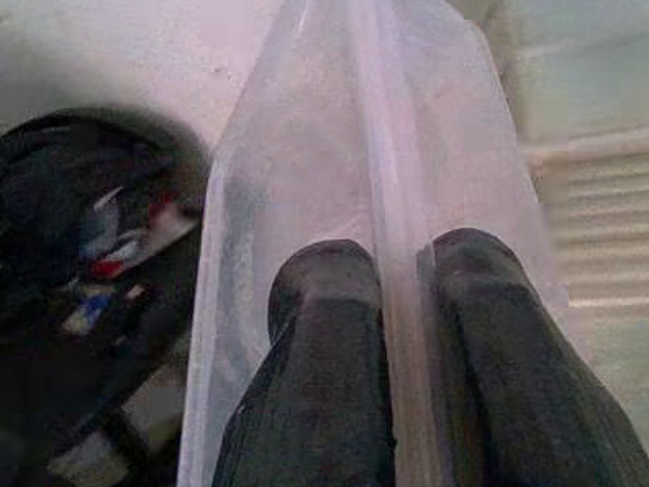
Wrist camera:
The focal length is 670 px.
A string stretched from the spot at (13,230) to the spot at (317,307) would measure 82 cm.
Relative to the camera, the spot at (546,343) sits at a depth of 7 cm.
For the spot at (394,43) versus the spot at (408,286), the deeper object is the spot at (394,43).
Of the spot at (317,307) and the spot at (13,230), nearest the camera position is the spot at (317,307).
From the viewpoint of this photo, the spot at (297,320) is 7 cm away.
